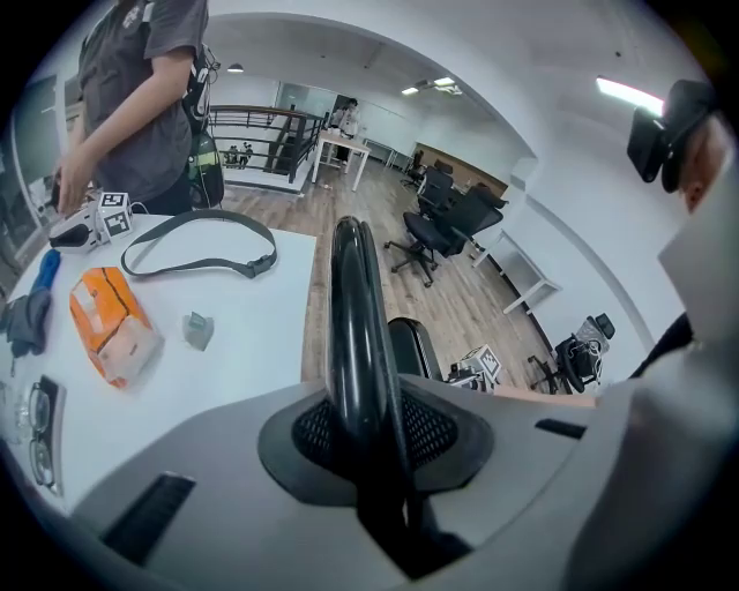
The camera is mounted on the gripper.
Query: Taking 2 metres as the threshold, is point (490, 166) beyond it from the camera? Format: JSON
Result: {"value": true}
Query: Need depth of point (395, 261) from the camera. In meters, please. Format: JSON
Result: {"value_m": 1.80}
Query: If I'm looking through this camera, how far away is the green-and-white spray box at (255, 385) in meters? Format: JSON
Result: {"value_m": null}
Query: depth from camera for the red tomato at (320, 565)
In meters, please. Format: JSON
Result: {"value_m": null}
